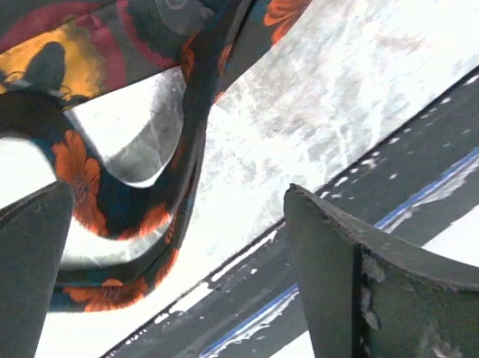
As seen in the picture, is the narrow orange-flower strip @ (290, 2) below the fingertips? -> No.
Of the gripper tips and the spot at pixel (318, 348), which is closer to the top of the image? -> The gripper tips are nearer the top of the image than the spot at pixel (318, 348).
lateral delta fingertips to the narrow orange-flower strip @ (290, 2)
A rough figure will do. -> Approximately 5 cm to the right.
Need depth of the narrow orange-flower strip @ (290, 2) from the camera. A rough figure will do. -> It's 17 cm away.
